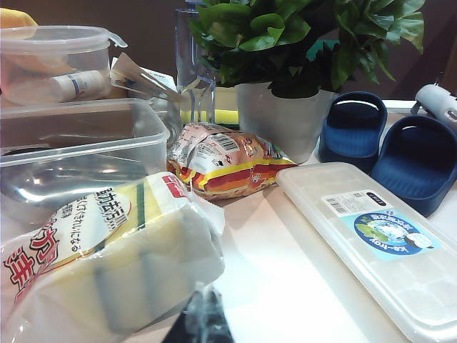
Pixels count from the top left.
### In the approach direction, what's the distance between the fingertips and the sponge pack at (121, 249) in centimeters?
8.9

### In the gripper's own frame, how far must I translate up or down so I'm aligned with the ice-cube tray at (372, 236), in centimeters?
9.6 down

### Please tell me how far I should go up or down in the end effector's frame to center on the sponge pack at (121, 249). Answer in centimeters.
4.7 down

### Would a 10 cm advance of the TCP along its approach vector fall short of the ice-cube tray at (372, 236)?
Yes.

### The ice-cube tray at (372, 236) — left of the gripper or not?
No.

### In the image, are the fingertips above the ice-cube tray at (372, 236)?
No.

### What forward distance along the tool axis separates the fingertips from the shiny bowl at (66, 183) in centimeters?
20.1

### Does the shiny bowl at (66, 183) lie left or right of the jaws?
left

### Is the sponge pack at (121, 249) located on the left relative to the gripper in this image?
Yes.

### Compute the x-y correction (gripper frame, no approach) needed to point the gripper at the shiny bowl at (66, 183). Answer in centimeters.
15.1 left; 5.5 down

